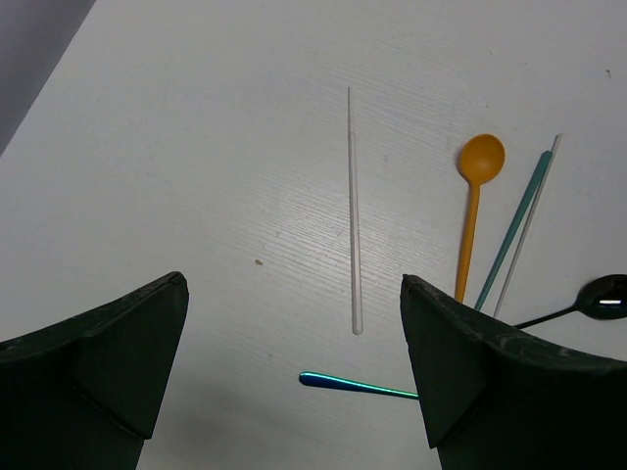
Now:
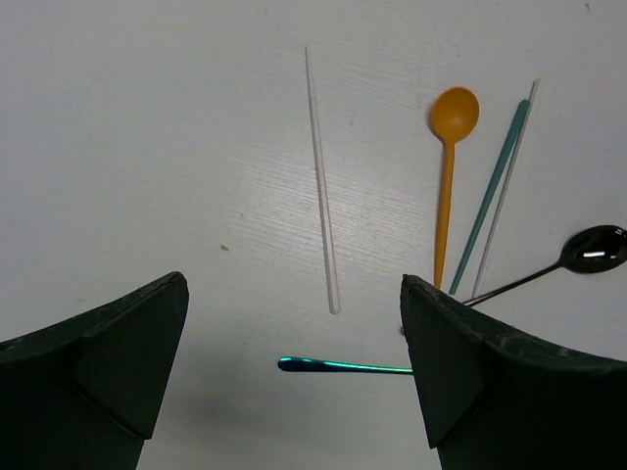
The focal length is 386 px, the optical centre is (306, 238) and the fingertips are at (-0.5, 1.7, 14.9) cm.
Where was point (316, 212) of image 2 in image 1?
[347, 237]
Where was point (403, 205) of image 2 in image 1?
[428, 237]
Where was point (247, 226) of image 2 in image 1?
[281, 244]
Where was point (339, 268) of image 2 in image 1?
[364, 292]
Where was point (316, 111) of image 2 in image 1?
[354, 144]
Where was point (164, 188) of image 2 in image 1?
[208, 202]
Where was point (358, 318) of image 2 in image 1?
[379, 341]
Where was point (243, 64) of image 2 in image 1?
[290, 97]
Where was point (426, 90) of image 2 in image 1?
[456, 135]
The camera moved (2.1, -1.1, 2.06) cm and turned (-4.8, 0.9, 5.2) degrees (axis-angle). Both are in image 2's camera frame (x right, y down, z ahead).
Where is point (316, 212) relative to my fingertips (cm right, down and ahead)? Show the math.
Same point in image 1: (347, 237)
Lens distortion: small
Corrected for the turn = (347, 237) rotated by (4.8, -0.9, -5.2) degrees = (339, 201)
Parallax in x = 339 - 316 = 23 px
Pixels from centre = 339 - 306 = 33 px
Depth = (focal length * move right - pixels from centre * move ahead) / parallax = (386 * 2.1 - 33 * 2.06) / 23 = (810.6 - 67.98) / 23 = 742.62 / 23 = 32.3 cm
Right of the camera = (x - centre x) * depth / focal length = (316 - 306) * 32.3 / 386 = 0.8 cm
Down from the camera = (y - centre y) * depth / focal length = (212 - 238) * 32.3 / 386 = -2.2 cm
Offset = (right, down, depth) - fingertips = (0.8, -2.2, 32.3) - (-0.5, 1.7, 14.9) = (1.3, -3.9, 17.4) cm
Would the fingertips close on that exact spot? no
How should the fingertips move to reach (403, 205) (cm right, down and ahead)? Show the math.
Same point in image 1: (428, 237)
Lens distortion: small
Corrected for the turn = (428, 237) rotated by (4.8, -0.9, -5.2) degrees = (420, 194)
Parallax in x = 420 - 403 = 17 px
Pixels from centre = 420 - 306 = 114 px
Depth = (focal length * move right - pixels from centre * move ahead) / parallax = (386 * 2.1 - 114 * 2.06) / 17 = (810.6 - 234.84) / 17 = 575.76 / 17 = 33.9 cm
Right of the camera = (x - centre x) * depth / focal length = (403 - 306) * 33.9 / 386 = 8.5 cm
Down from the camera = (y - centre y) * depth / focal length = (205 - 238) * 33.9 / 386 = -2.9 cm
Offset = (right, down, depth) - fingertips = (8.5, -2.9, 33.9) - (-0.5, 1.7, 14.9) = (9.0, -4.6, 19.0) cm
Would the fingertips close on that exact spot? no
